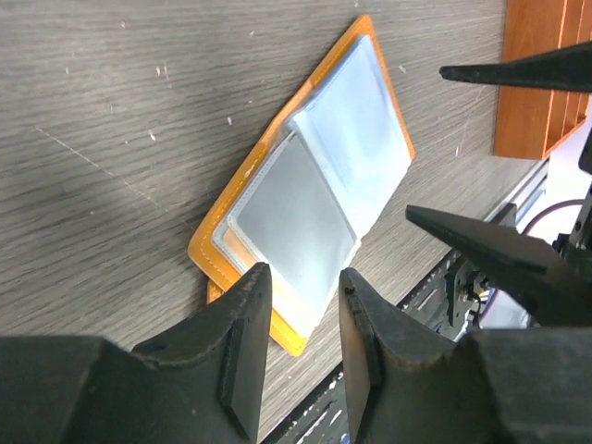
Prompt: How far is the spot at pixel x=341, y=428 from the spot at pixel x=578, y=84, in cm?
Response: 25.7 cm

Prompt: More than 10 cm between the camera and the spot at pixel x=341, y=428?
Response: Yes

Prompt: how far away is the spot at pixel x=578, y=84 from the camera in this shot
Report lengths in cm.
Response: 14.3 cm

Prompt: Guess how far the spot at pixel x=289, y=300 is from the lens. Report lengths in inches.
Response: 7.8 in

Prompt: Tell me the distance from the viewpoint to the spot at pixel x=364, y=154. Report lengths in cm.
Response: 22.0 cm

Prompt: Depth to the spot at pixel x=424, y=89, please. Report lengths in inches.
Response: 11.1 in

